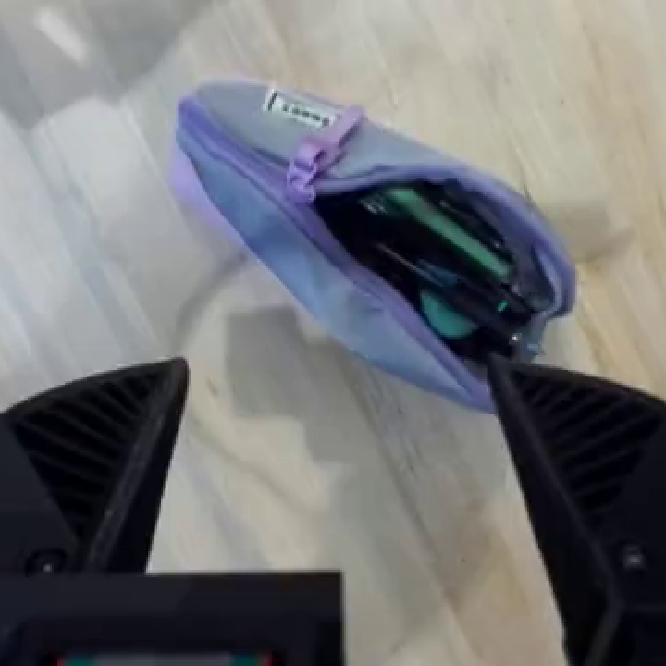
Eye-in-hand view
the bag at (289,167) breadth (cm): 9.3
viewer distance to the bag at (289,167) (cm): 28.4
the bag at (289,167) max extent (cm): 20.0
